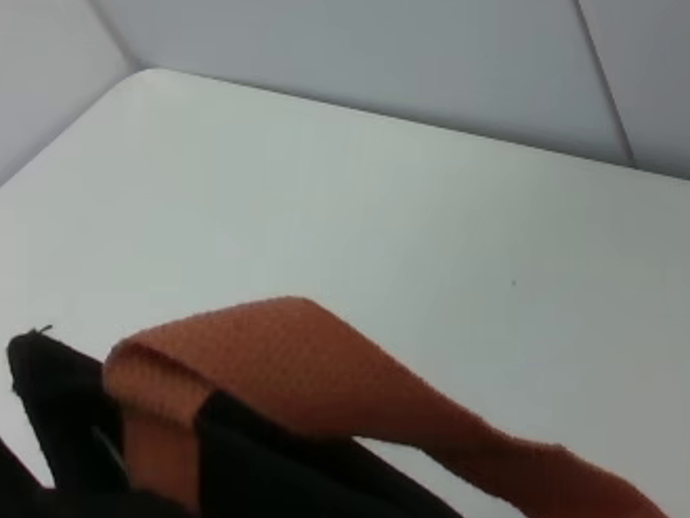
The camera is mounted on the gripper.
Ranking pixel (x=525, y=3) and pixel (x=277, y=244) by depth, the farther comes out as pixel (x=277, y=244).
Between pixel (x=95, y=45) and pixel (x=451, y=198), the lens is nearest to pixel (x=451, y=198).
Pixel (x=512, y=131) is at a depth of 0.62 m.
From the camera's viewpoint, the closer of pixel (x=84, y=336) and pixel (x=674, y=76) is pixel (x=674, y=76).
